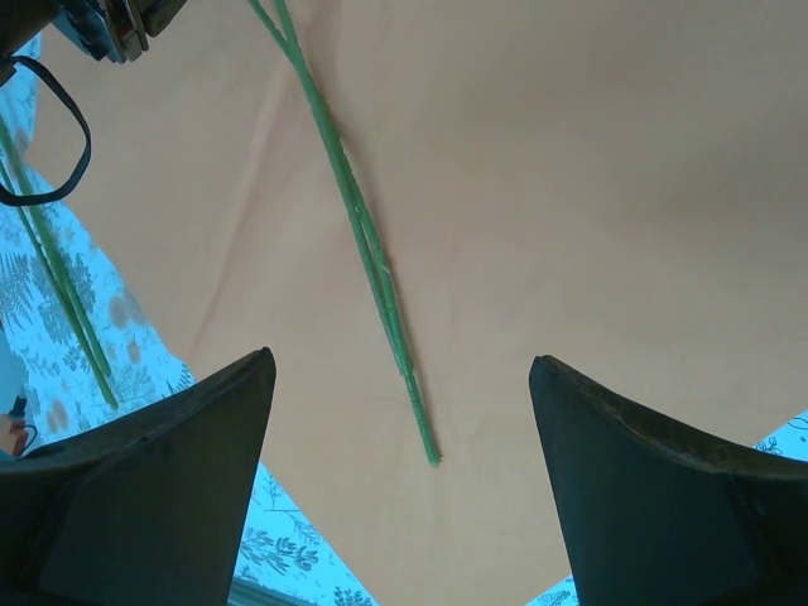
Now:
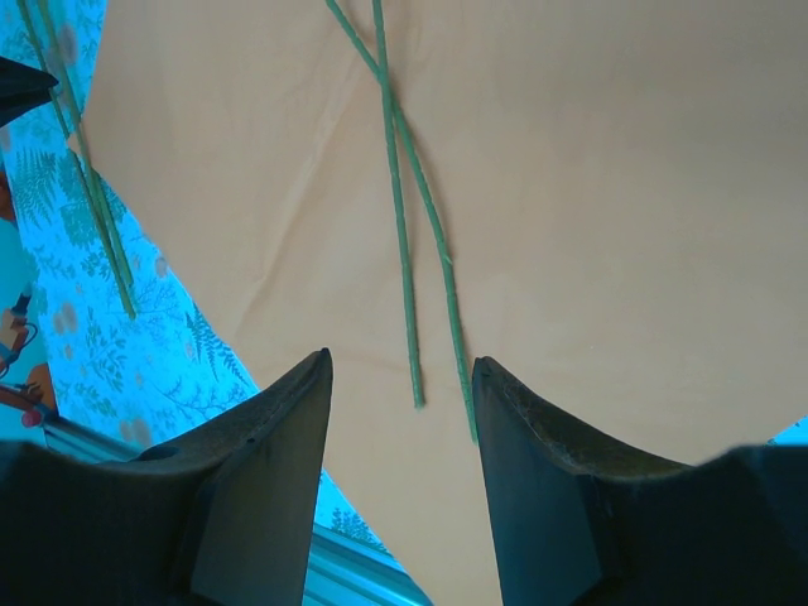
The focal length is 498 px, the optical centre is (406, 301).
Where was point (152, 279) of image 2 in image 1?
[127, 366]
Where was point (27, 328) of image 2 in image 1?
[26, 431]
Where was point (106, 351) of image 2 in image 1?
hidden
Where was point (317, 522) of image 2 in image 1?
[320, 603]
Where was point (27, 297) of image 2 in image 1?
[23, 399]
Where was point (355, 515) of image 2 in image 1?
[356, 593]
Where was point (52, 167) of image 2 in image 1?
[25, 268]
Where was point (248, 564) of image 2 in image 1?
on the gripper
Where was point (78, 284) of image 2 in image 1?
[64, 380]
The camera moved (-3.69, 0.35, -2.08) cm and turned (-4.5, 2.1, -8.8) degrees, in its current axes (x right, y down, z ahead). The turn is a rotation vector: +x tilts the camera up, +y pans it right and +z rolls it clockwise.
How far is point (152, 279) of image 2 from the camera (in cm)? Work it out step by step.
Match in image 1: (127, 366)
Lens distortion: small
Without the rotation = (127, 366) rotated by (4.5, -2.1, 8.8) degrees = (100, 282)
Parallax in x = 100 - 152 = -52 px
Pixels from centre = 100 - 406 = -306 px
Depth = (focal length · move right - pixels from centre · move ahead) / parallax = (498 · (-3.69) - (-306) · (-2.08)) / (-52) = (-1837.62 - 636.48) / (-52) = -2474.1 / (-52) = 47.6 cm
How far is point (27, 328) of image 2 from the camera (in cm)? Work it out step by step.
Match in image 1: (26, 431)
Lens distortion: small
Without the rotation = (26, 431) rotated by (4.5, -2.1, 8.8) degrees = (-11, 332)
Parallax in x = -11 - 27 = -38 px
Pixels from centre = -11 - 406 = -417 px
Depth = (focal length · move right - pixels from centre · move ahead) / parallax = (498 · (-3.69) - (-417) · (-2.08)) / (-38) = (-1837.62 - 867.36) / (-38) = -2704.98 / (-38) = 71.2 cm
